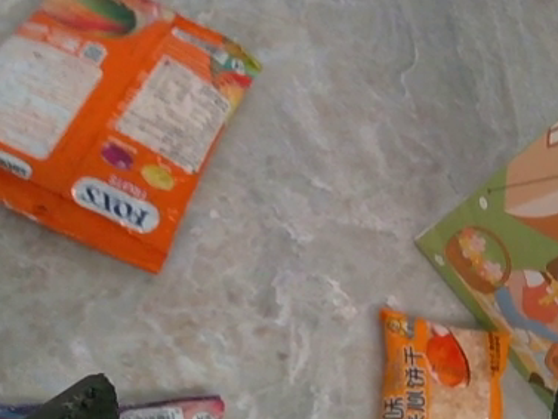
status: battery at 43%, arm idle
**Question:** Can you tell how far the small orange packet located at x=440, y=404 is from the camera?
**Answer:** 29.9 centimeters, roughly.

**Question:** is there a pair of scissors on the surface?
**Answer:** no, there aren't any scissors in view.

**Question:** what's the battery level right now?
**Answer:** the battery is at 43%.

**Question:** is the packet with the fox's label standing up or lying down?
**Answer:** it's lying flat on the surface.

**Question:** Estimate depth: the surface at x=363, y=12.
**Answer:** 47.4 centimeters from the camera.

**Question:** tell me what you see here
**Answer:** a grey marbled surface with a couple of orange packets, a green illustrated item at the right edge, and part of another colourful wrapper and something black at the bottom left.

